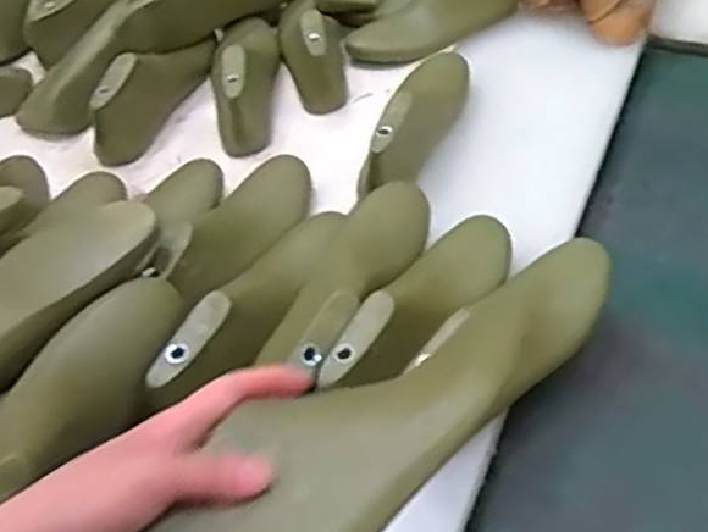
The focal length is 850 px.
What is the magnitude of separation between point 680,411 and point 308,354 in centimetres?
32.6

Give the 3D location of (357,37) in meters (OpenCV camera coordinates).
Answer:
(0.005, -0.297, 1.093)

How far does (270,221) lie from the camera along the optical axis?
870 mm

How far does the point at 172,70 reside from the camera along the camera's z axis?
42.55 inches

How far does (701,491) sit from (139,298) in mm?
479

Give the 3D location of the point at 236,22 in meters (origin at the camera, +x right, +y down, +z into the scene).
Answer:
(-0.150, -0.321, 1.130)

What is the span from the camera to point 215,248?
81.3 centimetres

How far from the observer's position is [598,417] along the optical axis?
741 mm

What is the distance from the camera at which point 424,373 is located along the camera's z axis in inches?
19.15

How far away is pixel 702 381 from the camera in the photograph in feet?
2.437

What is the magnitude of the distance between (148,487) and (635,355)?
502 mm

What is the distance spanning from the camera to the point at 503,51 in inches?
42.02

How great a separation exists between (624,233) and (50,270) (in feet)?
1.778

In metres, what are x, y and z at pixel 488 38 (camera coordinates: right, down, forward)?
(0.179, -0.303, 1.095)

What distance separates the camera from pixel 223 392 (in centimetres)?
46.1

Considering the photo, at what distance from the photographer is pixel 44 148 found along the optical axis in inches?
42.07
